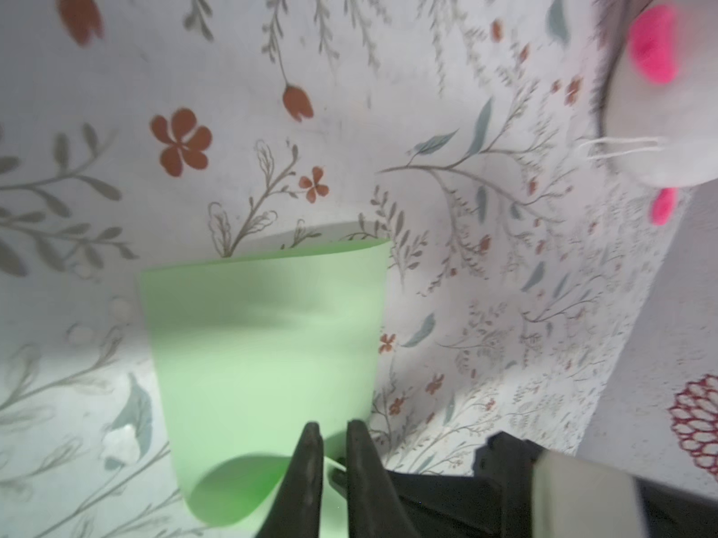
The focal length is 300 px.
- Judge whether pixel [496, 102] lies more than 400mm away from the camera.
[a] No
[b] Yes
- a
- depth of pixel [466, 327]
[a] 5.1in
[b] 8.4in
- b
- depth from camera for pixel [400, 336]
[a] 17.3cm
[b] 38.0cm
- a
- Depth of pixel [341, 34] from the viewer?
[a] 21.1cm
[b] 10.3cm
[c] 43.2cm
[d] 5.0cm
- b
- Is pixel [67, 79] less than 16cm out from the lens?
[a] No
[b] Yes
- b
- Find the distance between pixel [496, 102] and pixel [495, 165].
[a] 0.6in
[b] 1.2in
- b
